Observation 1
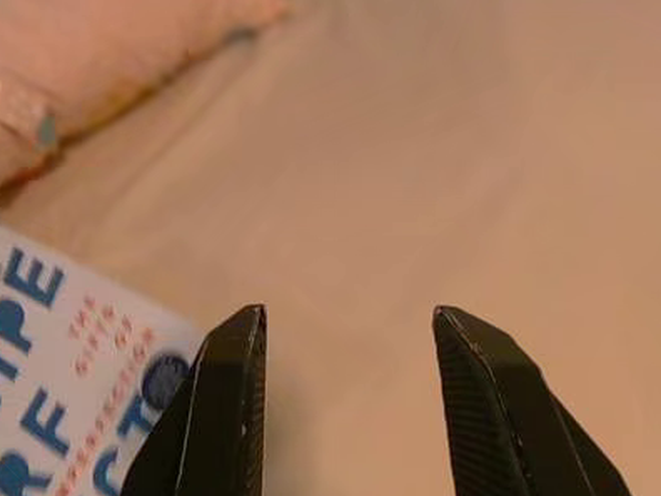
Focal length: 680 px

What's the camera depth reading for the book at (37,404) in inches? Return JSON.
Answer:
{"value_in": 15.8}
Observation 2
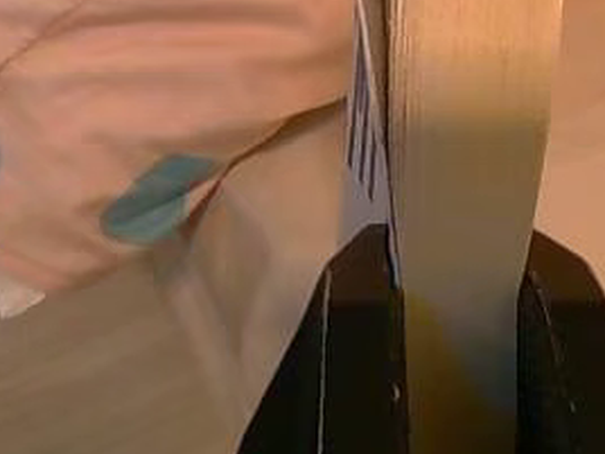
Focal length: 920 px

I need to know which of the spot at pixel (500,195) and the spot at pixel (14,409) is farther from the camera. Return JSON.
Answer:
{"value": "spot at pixel (14,409)"}
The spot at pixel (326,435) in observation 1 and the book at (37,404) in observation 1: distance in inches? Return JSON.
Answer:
{"value_in": 6.9}
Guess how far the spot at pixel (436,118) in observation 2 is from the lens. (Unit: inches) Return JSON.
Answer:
{"value_in": 3.3}
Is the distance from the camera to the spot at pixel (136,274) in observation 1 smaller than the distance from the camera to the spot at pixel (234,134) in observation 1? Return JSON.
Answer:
{"value": true}
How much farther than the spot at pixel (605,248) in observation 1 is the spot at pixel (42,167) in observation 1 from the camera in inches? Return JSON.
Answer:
{"value_in": 3.3}
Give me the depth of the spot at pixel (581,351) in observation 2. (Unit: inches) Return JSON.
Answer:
{"value_in": 3.1}
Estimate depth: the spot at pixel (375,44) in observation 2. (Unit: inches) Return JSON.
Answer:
{"value_in": 3.5}
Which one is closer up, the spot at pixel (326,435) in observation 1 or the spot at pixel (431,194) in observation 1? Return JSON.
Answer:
{"value": "spot at pixel (326,435) in observation 1"}
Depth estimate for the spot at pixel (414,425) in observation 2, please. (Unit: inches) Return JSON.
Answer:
{"value_in": 3.5}
